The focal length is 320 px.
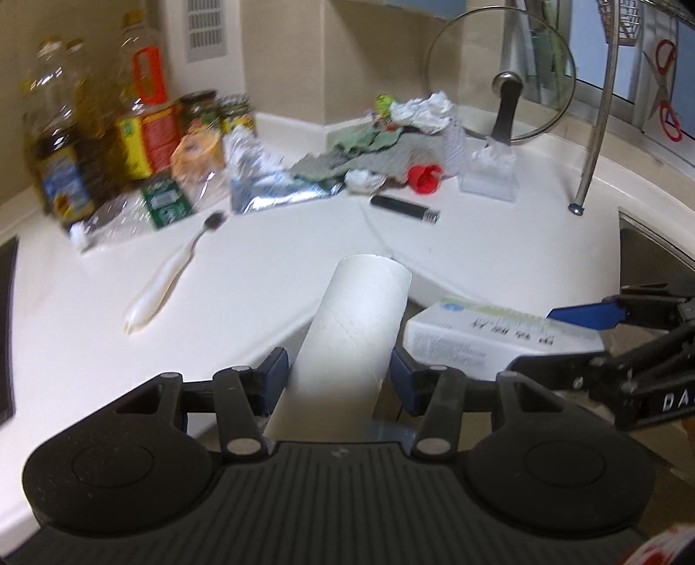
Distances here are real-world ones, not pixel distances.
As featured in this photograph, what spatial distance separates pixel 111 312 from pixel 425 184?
39.5 cm

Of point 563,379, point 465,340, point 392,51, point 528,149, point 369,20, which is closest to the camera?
point 563,379

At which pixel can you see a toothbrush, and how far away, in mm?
(170,274), 278 mm

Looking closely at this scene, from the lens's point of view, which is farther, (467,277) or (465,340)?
(467,277)

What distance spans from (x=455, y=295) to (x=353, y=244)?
0.367 ft

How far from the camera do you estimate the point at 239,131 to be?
0.383m

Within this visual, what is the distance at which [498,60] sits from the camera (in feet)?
1.897

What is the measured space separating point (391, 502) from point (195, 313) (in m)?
0.242

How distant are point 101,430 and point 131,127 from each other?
479 millimetres

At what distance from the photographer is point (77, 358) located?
20.6 centimetres

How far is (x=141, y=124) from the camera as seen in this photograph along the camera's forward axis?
0.376m

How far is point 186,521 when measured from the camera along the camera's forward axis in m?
0.037

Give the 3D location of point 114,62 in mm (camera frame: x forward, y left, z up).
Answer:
(322, 340, 320)

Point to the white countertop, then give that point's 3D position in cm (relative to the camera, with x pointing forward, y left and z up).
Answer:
(500, 257), at (30.9, -16.9, 1.8)

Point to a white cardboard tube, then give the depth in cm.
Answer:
[352, 343], 14.3 cm

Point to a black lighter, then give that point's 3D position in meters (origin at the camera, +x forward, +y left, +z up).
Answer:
[404, 207], at (0.366, -0.076, 0.077)

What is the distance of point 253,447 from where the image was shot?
0.061 m

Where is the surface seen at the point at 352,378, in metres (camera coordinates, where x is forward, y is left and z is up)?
(0.133, -0.006, -0.044)

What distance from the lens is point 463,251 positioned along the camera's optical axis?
0.315 meters

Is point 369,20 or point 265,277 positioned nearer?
point 265,277

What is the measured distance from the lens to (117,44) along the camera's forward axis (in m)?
0.313
